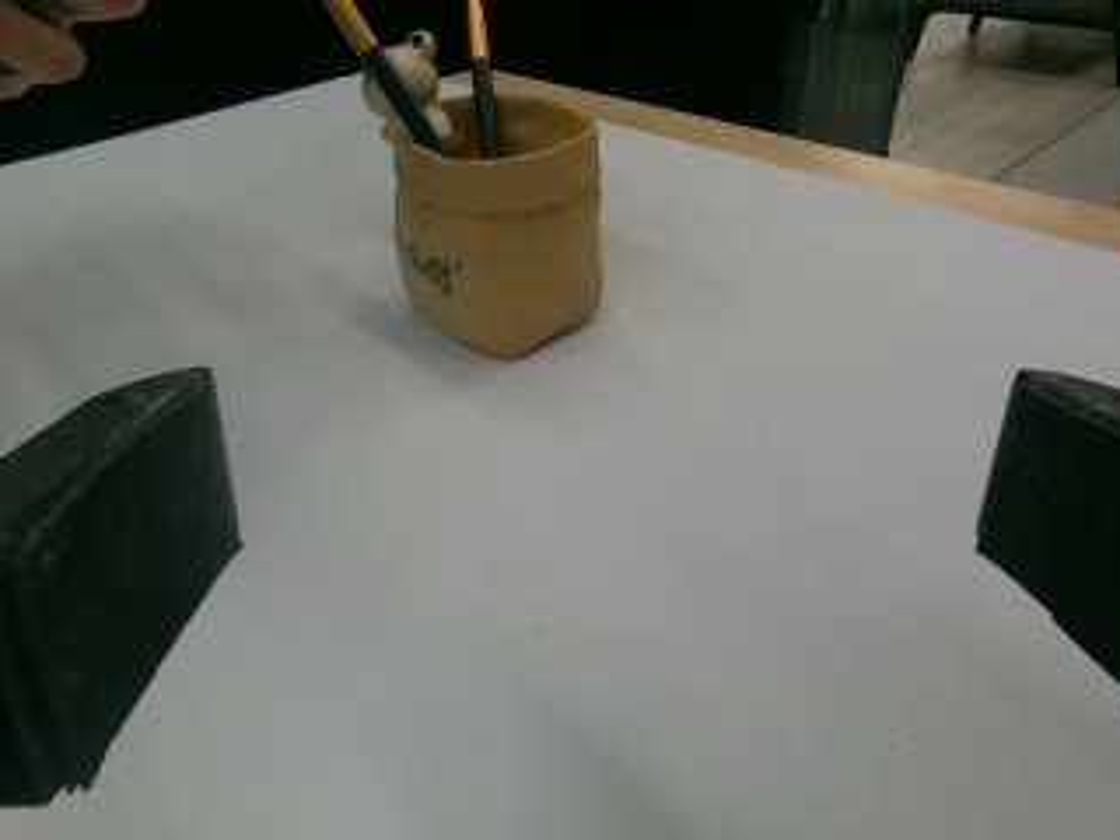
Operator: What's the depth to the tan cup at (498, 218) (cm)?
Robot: 25.3 cm
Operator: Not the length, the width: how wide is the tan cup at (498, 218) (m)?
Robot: 0.075 m
